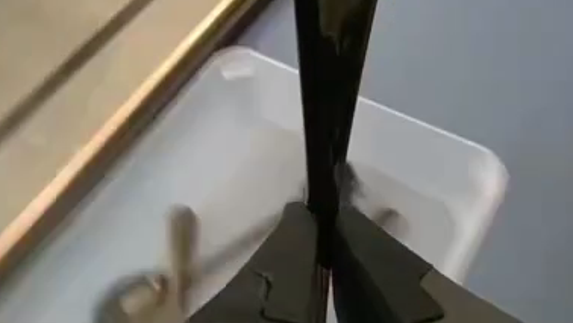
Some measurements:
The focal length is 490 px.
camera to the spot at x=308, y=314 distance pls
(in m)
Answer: 0.062 m.
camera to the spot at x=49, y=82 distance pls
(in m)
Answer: 1.671 m.
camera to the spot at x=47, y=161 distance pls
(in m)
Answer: 1.492 m.
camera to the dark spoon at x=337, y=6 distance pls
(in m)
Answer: 0.079 m.
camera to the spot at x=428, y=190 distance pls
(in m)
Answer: 0.309 m.
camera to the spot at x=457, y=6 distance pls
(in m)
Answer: 0.403 m.
